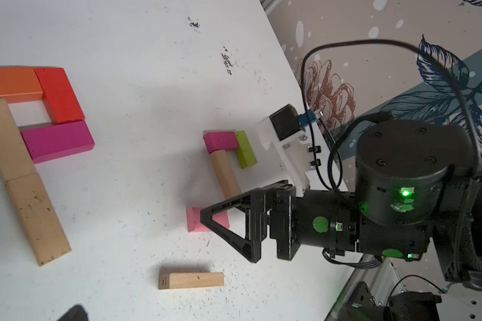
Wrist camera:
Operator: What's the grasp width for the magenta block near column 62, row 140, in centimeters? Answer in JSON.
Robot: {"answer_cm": 3.1}
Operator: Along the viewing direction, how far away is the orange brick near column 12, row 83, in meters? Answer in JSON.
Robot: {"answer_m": 0.246}
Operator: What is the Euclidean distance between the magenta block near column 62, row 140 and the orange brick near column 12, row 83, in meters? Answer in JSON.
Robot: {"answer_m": 0.066}
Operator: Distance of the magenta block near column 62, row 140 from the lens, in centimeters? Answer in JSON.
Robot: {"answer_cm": 25.7}
